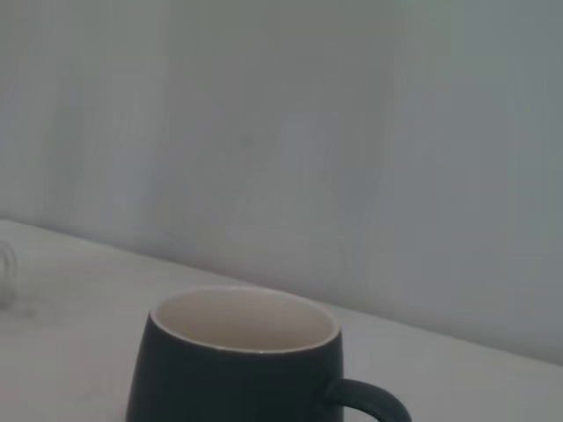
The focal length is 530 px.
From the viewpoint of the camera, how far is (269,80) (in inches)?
21.29

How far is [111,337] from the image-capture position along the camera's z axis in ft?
1.39

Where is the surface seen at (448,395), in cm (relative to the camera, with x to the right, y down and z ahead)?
(11.9, 13.5, 39.7)

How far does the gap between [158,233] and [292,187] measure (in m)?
0.18

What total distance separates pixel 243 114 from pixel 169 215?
0.15 meters

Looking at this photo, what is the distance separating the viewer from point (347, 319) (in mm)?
521

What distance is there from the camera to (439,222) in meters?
0.50

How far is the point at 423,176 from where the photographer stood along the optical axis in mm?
495

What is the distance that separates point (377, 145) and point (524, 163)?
12.8cm

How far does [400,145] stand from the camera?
499 mm

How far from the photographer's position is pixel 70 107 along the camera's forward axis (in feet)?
2.14

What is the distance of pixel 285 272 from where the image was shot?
56.8 centimetres

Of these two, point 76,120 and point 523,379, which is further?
point 76,120

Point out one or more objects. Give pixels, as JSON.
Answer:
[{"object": "cup", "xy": [237, 360]}]

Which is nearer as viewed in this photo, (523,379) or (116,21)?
(523,379)

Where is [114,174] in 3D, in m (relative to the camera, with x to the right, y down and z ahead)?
(-0.207, -0.045, 0.641)

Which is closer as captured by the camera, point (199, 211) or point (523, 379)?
point (523, 379)

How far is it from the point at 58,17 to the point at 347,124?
38.1 centimetres
